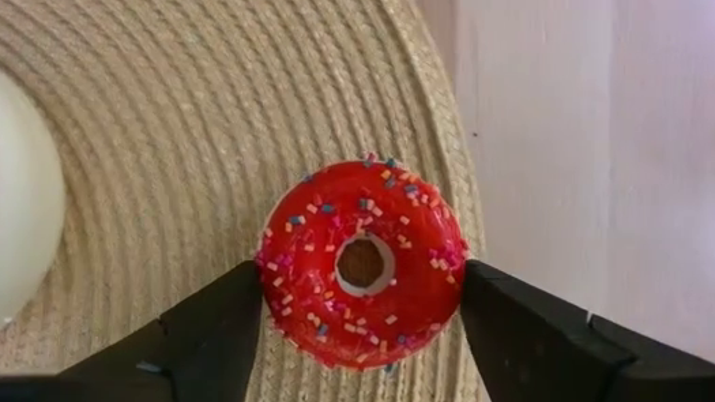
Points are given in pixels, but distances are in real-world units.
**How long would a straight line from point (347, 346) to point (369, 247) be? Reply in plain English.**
I'd say 2.4 cm.

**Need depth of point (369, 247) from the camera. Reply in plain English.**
It's roughly 10.8 cm from the lens.

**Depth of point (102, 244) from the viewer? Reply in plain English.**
Its depth is about 11.1 cm.

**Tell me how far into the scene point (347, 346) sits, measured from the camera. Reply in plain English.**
About 9.6 cm.

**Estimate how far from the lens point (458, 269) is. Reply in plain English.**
Roughly 10.1 cm from the viewpoint.

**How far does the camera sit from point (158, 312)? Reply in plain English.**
11.1 cm from the camera.

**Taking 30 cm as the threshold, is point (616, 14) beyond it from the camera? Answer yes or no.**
No.

